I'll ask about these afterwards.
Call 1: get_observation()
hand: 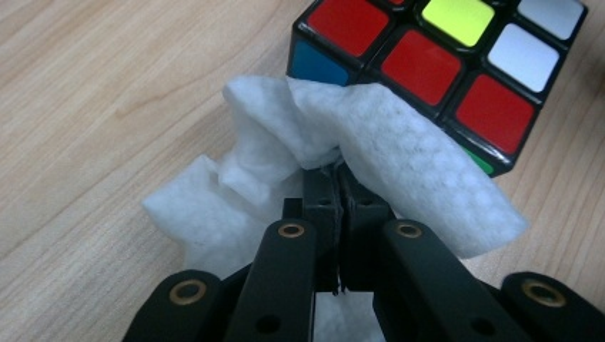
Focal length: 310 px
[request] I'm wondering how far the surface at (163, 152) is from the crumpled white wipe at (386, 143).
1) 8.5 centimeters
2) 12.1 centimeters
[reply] 1
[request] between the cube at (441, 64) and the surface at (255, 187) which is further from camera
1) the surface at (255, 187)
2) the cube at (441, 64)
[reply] 1
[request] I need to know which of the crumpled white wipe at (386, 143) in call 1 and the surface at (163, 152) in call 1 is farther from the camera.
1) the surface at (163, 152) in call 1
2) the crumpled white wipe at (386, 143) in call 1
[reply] 1
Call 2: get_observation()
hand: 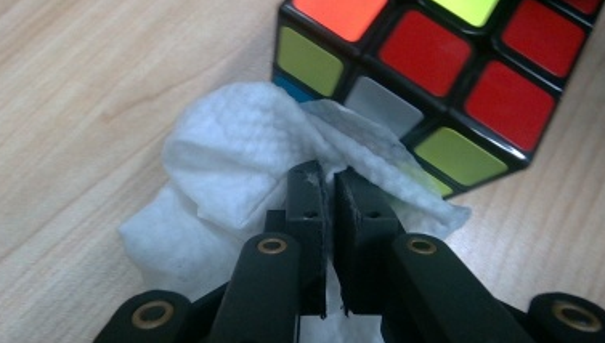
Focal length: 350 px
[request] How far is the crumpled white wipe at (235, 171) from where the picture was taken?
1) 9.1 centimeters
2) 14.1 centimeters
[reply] 1
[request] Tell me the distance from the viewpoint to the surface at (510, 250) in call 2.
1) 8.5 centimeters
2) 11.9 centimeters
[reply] 2
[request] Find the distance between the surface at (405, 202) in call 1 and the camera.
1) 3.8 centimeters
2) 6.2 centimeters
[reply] 2
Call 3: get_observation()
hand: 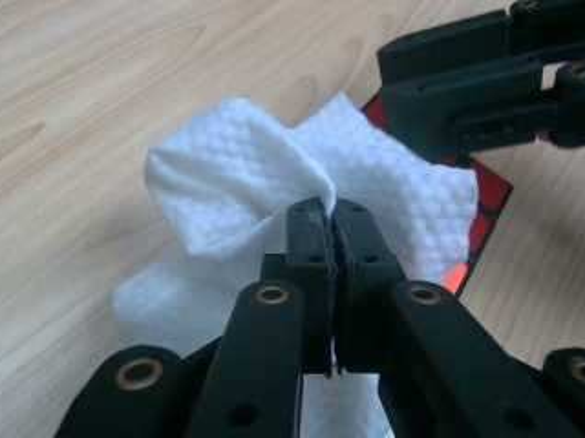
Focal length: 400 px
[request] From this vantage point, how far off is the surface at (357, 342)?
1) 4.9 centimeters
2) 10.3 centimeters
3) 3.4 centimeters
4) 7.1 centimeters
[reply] 4
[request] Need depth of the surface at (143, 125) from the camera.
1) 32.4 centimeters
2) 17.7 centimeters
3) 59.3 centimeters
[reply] 2
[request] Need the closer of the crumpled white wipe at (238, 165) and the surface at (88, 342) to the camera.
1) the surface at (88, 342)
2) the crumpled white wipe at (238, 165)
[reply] 2
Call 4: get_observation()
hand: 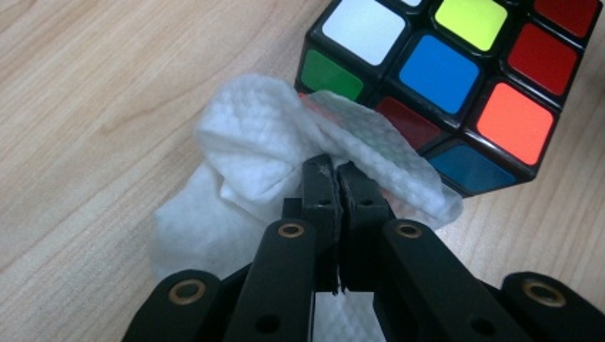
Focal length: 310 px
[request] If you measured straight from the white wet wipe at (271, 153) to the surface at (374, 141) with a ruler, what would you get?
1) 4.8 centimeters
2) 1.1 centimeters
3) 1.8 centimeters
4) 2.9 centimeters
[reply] 4
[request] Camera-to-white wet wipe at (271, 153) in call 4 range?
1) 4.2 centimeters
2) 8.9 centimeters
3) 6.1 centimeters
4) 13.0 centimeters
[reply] 2
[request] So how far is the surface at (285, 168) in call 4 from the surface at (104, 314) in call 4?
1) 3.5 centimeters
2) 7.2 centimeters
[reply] 2
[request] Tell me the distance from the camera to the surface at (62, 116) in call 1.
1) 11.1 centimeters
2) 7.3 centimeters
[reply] 1
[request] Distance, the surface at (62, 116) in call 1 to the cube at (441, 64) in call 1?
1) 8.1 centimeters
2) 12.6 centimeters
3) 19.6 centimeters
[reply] 2
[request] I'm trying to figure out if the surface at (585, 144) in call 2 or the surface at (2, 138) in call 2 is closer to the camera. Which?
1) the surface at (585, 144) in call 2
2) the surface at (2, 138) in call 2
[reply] 2
